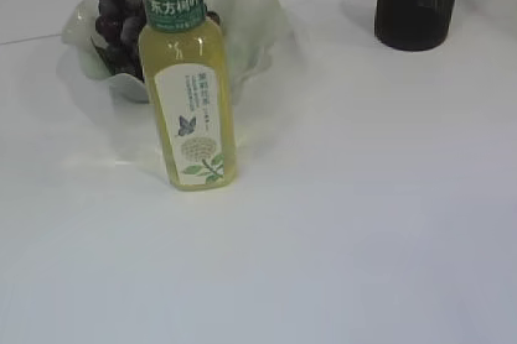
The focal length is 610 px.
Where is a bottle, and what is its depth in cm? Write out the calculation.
Location: (181, 43)
Edges: (147, 81), (225, 70)
Size in pixels = √((225 − 147)² + (81 − 70)²) = 79 px
True size ≈ 5.7 cm
Depth = focal length × true size ÷ size in pixels = 610 × 5.7 ÷ 79 = 44.0 cm
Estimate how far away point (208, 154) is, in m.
0.50
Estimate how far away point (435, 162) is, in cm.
53.8
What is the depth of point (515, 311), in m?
0.44
